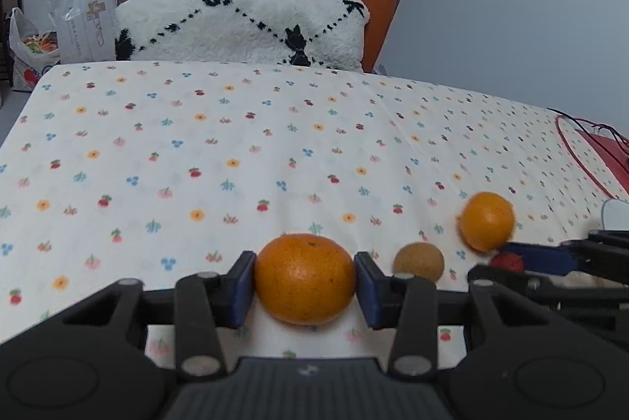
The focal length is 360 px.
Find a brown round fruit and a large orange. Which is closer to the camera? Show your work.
Brown round fruit: at (418, 258), depth ≈ 18.0 cm
Large orange: at (305, 276), depth ≈ 13.1 cm
Depths: 13.1 < 18.0
Answer: large orange
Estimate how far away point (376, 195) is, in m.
0.24
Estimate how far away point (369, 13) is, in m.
0.70
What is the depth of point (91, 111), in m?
0.22
